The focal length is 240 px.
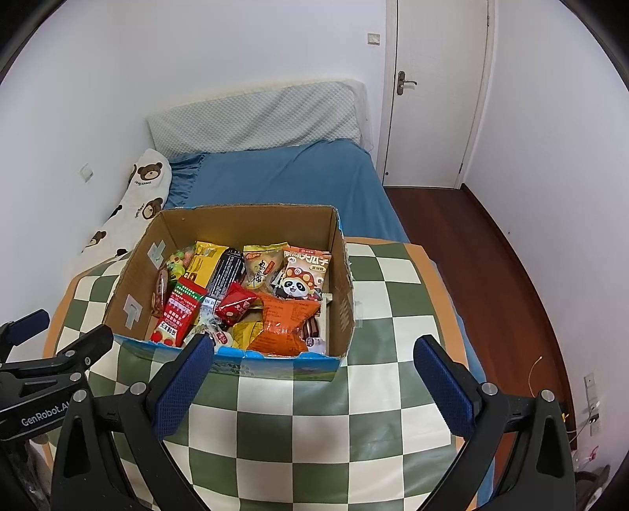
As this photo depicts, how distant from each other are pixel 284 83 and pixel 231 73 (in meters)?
0.343

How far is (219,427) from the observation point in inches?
11.43

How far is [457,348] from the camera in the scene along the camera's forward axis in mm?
353

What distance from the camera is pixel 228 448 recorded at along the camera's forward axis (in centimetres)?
27.4

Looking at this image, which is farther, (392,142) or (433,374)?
(392,142)

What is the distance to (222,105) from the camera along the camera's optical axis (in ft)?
3.995

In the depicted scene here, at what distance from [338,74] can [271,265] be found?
1.394 meters

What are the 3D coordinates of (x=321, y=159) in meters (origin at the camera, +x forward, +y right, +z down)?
(1.244, 0.040, -0.593)

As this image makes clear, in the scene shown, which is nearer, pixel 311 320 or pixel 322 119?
pixel 311 320

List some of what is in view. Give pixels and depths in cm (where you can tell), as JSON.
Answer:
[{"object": "panda packet", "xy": [305, 275], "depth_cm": 39.3}, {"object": "bear-print bolster", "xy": [134, 197]}, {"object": "white door", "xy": [436, 90], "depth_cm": 118.0}, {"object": "yellow packet", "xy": [206, 261], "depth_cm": 42.1}, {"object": "green-and-cream checkered table", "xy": [315, 432], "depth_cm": 29.8}, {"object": "open cardboard box", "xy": [340, 307], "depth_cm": 34.6}]

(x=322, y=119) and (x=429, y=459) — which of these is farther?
(x=322, y=119)

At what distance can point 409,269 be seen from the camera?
1.598 ft

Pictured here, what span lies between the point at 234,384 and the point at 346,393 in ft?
0.571

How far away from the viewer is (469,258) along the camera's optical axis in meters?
1.413

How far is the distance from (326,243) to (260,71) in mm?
1343

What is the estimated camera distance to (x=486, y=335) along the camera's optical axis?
107.3 cm

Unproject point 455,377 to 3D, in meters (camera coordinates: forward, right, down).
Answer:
(0.074, 0.054, 0.042)

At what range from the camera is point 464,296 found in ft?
4.051
